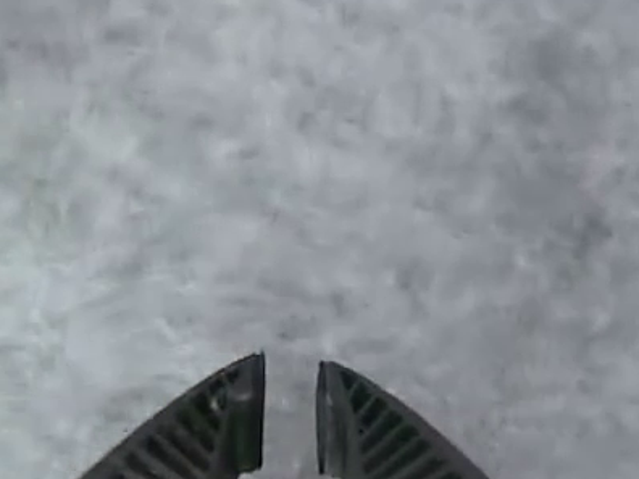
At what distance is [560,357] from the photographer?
0.146 meters

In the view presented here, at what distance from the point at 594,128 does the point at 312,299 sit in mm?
70

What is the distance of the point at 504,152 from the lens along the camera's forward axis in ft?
0.492

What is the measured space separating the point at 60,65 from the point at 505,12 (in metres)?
0.091

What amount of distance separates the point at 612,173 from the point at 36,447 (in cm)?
12.6

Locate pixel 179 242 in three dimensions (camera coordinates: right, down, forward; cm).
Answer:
(-2.7, 0.1, 14.3)

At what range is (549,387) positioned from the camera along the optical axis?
0.145m

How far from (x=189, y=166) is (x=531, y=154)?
0.229 feet

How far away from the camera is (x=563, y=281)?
0.148 m

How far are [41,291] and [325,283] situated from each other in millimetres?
54

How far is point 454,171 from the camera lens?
0.488ft

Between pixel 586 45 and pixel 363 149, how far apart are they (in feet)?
0.174

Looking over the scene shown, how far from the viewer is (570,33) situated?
15.4cm

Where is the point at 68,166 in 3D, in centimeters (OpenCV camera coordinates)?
(-4.8, -1.4, 14.3)

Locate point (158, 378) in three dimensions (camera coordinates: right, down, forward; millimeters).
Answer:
(-31, 26, 139)

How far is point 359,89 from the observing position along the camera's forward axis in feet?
0.492

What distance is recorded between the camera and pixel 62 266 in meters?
0.141

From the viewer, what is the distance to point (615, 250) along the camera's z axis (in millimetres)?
150
